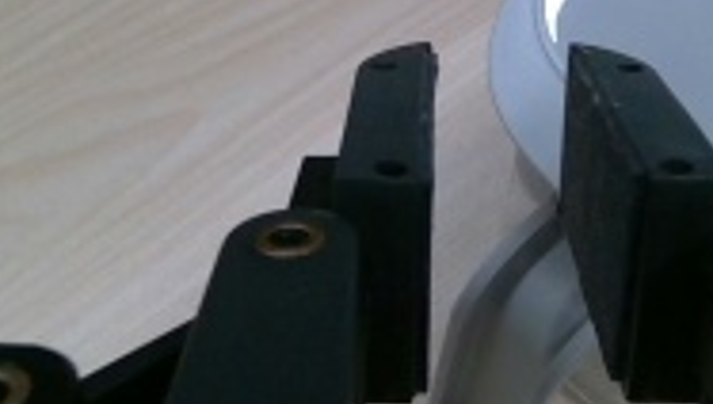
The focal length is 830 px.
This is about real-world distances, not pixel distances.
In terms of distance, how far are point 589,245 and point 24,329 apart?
0.182m

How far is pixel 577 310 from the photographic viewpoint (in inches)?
5.44

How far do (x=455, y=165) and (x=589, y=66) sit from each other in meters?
0.149

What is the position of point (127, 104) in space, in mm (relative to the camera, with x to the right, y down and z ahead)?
(-72, -32, 272)

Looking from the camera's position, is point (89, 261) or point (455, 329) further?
point (89, 261)

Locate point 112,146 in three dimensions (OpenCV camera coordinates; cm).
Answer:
(-7.4, -1.8, 26.5)

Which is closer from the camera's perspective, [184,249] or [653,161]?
[653,161]

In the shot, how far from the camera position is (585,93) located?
100 millimetres

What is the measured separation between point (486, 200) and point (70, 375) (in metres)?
0.193

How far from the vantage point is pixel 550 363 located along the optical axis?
14.4 cm

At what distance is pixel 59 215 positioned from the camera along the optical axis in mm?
253

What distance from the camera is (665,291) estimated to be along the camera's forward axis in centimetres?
8.2

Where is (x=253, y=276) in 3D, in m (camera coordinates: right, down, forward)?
(-0.009, 0.006, 0.073)

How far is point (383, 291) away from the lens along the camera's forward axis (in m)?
0.084

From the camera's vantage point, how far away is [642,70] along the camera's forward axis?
0.102 meters

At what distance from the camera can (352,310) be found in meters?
0.069

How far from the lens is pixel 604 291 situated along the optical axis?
0.091 m

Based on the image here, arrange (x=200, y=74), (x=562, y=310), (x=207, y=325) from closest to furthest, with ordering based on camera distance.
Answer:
(x=207, y=325) → (x=562, y=310) → (x=200, y=74)

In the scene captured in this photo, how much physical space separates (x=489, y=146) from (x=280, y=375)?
0.203 metres

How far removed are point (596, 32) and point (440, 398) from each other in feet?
0.266

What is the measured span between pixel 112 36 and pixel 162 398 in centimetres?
23.4

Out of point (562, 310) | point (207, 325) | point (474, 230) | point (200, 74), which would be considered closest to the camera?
point (207, 325)

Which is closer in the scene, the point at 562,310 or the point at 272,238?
the point at 272,238
